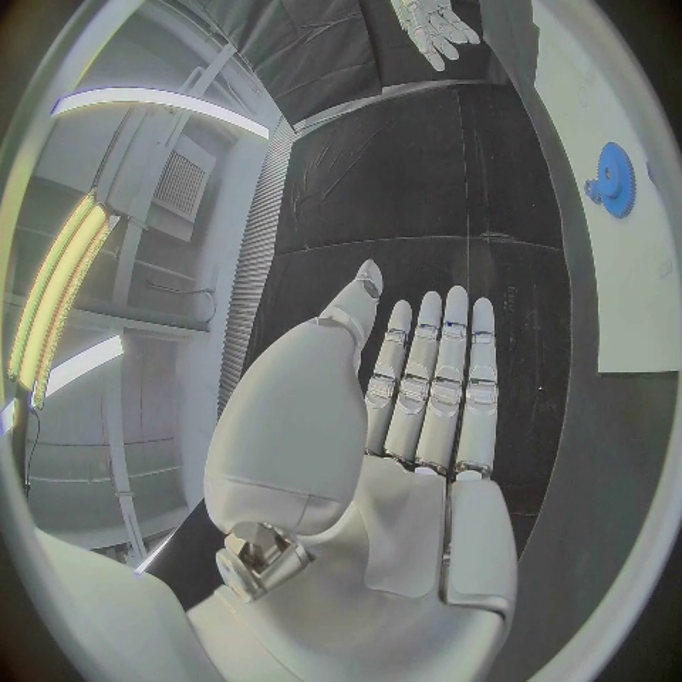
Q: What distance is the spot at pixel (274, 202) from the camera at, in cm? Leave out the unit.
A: 108.2
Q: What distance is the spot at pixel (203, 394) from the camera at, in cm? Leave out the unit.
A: 127.2
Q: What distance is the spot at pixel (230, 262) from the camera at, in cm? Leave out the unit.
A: 123.8
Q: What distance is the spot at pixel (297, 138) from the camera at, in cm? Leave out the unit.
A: 106.4
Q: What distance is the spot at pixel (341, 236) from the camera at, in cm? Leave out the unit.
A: 82.0
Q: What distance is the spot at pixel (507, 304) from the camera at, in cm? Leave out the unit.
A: 52.6
